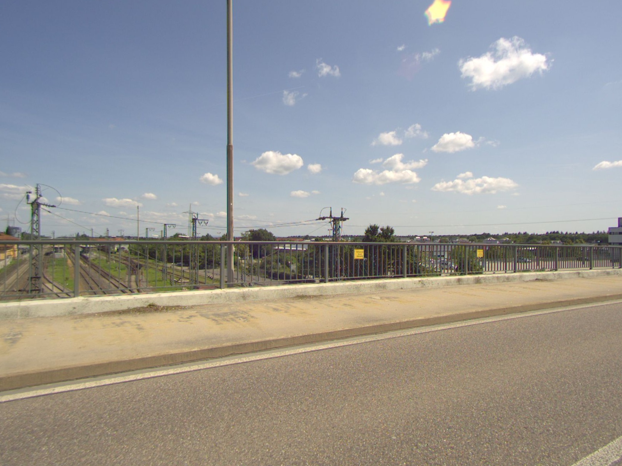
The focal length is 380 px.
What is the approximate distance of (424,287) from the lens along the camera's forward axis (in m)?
9.67

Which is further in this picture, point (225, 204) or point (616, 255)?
point (616, 255)

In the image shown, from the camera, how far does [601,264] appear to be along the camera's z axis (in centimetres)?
1625

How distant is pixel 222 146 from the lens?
7820 mm

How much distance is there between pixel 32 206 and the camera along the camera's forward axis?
19810mm

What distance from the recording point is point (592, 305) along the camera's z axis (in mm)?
8806

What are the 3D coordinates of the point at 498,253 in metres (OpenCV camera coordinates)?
(5.85, 0.61, 12.38)

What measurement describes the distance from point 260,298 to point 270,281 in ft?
1.52

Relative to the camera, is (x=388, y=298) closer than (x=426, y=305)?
No

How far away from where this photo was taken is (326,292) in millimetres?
8517

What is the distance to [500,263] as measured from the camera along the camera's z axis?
41.1 ft

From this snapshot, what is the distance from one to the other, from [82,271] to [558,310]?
29.4 ft

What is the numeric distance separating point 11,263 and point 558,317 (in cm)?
938

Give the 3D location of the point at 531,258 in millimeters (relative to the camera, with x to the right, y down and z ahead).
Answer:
(7554, 853, 13634)

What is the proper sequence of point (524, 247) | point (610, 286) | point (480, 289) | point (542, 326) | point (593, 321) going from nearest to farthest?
point (542, 326)
point (593, 321)
point (480, 289)
point (610, 286)
point (524, 247)

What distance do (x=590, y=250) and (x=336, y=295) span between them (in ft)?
42.7

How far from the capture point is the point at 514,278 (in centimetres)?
1222

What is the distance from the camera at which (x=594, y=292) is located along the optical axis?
10.1 metres

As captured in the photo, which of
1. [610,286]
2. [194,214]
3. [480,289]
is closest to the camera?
[480,289]

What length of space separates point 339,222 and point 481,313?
23959 mm

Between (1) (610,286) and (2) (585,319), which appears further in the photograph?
(1) (610,286)

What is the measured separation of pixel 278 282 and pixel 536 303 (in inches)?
224

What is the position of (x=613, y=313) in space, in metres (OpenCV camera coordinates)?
(5.96, 1.54, 7.94)
